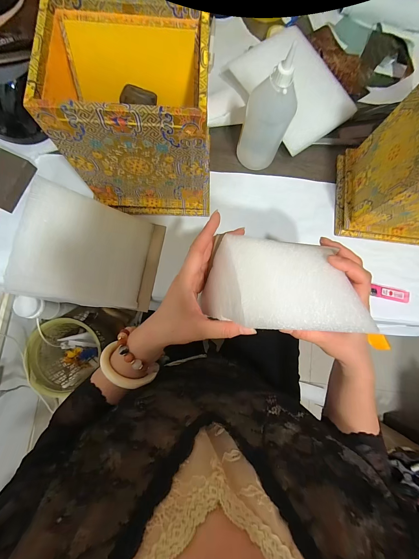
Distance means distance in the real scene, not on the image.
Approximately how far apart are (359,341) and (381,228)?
10.23 inches

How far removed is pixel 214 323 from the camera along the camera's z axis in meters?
0.269

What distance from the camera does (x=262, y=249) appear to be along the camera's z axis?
0.258 m

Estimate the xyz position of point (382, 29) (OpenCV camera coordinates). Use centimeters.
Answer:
(37.9, -54.8, 53.0)

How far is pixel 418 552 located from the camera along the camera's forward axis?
0.639 feet

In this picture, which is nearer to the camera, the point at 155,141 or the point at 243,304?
the point at 243,304

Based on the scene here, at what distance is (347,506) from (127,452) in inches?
7.66

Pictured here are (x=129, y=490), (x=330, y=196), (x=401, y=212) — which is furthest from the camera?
(x=330, y=196)

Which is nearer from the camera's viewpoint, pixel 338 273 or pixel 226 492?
pixel 226 492

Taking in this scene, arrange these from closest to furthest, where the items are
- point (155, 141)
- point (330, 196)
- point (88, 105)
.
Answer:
point (88, 105) → point (155, 141) → point (330, 196)

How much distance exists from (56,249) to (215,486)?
352mm

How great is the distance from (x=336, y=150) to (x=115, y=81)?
426 mm

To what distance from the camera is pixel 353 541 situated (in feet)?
0.598

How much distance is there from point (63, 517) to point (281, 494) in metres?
0.168

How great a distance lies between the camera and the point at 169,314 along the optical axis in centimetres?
27.0

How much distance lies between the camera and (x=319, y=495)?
0.680 feet

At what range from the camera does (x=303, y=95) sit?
0.469 meters

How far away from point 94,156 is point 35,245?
14.9 cm

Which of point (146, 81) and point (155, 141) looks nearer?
point (155, 141)

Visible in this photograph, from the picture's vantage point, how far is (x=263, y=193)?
466 millimetres

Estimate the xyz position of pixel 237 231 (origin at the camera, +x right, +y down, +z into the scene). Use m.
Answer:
(0.034, -0.059, 0.297)

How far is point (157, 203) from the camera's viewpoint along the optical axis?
1.416ft

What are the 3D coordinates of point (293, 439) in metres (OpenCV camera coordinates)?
(0.089, 0.170, 0.257)
